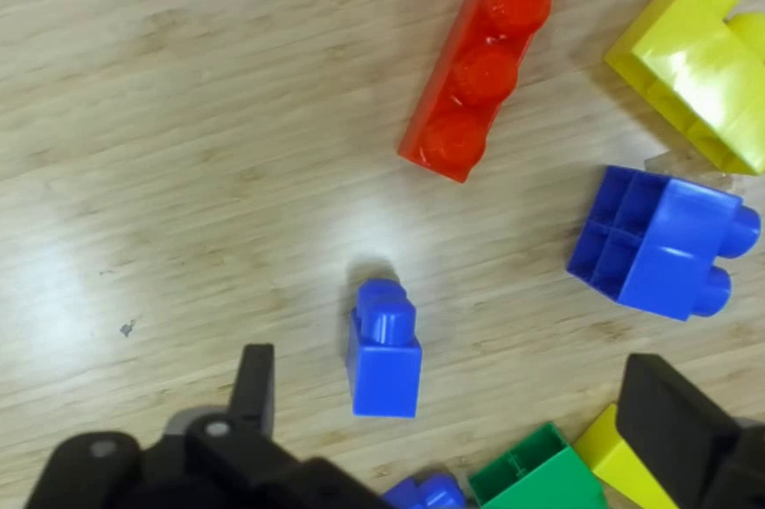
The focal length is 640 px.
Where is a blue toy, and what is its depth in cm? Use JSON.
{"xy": [664, 224], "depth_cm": 29.5}
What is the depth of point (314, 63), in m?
0.329
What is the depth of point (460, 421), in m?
0.393
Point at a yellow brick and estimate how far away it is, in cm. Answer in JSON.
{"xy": [687, 57], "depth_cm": 30.1}
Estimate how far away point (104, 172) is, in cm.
34.3
